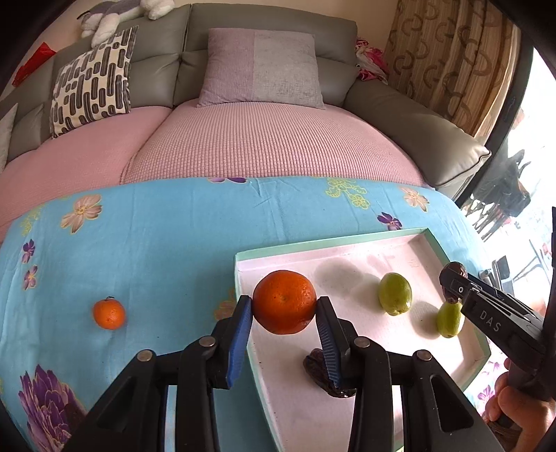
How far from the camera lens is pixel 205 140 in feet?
1.220

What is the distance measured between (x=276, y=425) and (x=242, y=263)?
0.157 meters

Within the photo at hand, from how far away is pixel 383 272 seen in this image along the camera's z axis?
247mm

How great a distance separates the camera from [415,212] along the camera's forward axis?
340mm

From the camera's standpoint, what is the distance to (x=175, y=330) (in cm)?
17.1

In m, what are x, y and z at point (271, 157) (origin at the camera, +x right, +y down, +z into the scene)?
(-0.018, -0.164, 0.373)

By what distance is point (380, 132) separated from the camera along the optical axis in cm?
57.3

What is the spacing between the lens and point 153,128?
49.5 centimetres

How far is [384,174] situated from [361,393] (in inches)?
18.89

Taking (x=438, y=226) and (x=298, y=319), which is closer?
(x=298, y=319)

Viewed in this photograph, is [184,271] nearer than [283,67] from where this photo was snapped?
Yes

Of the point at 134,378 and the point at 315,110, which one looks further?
the point at 315,110

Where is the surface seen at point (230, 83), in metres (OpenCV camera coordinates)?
(-0.151, -0.477, 0.482)

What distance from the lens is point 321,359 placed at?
0.155 m

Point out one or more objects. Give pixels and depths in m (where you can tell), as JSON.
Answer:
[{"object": "dark date", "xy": [314, 364], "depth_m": 0.154}, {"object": "grey sofa", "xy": [271, 18]}, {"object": "blue flowered cloth", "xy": [156, 243], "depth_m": 0.219}, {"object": "small orange", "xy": [108, 314], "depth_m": 0.141}]

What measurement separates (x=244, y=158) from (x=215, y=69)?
42.3cm

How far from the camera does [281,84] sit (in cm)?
51.4

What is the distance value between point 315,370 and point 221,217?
0.201 m
